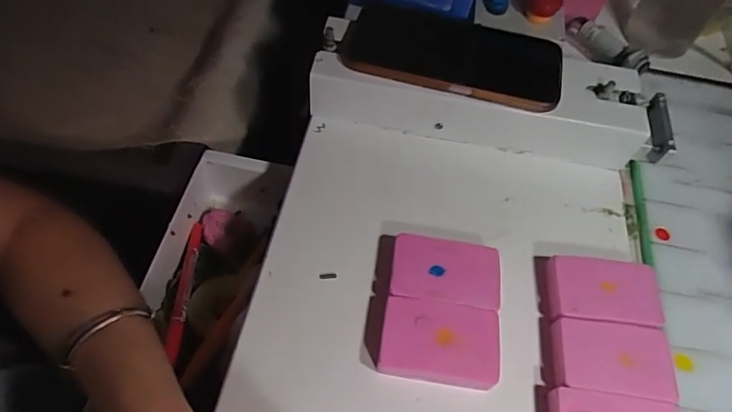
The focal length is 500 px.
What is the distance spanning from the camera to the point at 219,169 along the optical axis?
0.438 m

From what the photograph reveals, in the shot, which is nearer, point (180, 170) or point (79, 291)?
point (79, 291)

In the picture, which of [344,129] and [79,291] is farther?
[344,129]

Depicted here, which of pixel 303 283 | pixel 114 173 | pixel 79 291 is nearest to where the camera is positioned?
pixel 79 291

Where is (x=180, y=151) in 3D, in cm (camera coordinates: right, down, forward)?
(-17.6, -5.2, 47.2)

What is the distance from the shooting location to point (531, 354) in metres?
0.314

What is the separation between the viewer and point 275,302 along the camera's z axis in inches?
12.72

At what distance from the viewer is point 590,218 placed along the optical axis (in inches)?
14.62

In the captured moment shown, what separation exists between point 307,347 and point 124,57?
19.55 inches

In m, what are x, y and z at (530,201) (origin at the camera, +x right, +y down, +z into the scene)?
(0.124, -0.004, 0.378)

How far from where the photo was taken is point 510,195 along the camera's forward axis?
1.239 feet

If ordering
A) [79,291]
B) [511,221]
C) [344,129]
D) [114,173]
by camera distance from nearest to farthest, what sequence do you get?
[79,291], [511,221], [344,129], [114,173]

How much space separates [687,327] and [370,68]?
0.280 meters

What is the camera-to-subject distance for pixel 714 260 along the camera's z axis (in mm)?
354

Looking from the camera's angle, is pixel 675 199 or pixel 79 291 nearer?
pixel 79 291

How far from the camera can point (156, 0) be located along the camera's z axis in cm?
69.3

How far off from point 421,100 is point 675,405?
0.837 feet

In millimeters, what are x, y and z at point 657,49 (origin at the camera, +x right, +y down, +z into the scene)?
(290, -156, 498)

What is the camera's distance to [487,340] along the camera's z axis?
0.300 meters

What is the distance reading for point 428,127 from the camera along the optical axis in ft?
1.306

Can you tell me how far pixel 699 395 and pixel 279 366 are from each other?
0.253 m

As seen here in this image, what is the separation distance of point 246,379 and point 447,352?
12.0 cm

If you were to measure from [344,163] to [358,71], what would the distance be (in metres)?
0.071
